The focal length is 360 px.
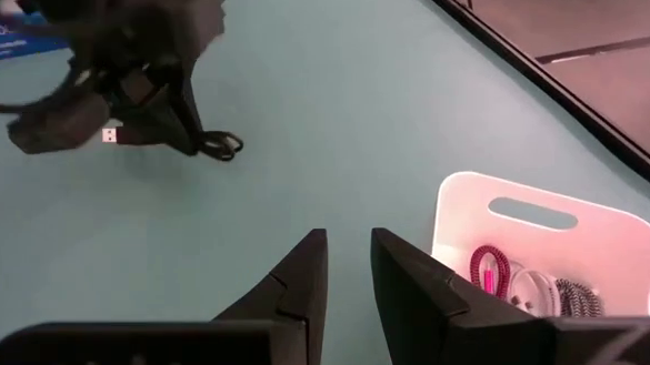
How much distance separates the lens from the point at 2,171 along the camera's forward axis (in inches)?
12.35

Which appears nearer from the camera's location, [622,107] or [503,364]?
[503,364]

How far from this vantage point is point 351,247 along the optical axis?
0.29 meters

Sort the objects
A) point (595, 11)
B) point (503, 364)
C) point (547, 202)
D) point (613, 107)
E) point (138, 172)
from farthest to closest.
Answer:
point (595, 11)
point (613, 107)
point (138, 172)
point (547, 202)
point (503, 364)

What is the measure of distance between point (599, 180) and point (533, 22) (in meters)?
2.54

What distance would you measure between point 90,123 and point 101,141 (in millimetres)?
156

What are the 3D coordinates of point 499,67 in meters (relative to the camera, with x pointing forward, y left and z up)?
(0.471, -0.226, 0.149)

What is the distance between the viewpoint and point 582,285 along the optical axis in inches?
10.32

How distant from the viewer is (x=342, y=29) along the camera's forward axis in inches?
19.94

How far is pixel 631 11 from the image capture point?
8.406ft

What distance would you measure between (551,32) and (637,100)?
697 millimetres

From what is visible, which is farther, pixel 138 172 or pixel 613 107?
pixel 613 107

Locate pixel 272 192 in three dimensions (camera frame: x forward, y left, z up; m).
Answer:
(0.318, 0.046, -0.009)

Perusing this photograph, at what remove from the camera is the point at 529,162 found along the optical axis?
36.2 centimetres

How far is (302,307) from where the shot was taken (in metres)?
0.06

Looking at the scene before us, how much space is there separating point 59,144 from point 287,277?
0.626 feet

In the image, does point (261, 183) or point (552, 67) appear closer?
point (261, 183)

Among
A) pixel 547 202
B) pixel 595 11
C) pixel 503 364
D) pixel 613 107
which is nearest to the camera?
pixel 503 364

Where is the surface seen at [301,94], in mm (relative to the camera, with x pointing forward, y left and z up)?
(408, 26, 98)

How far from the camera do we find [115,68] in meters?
0.23

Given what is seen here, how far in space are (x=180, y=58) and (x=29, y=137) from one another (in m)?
0.10

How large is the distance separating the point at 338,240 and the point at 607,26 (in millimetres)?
3027

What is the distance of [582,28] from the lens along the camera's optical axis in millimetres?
2385
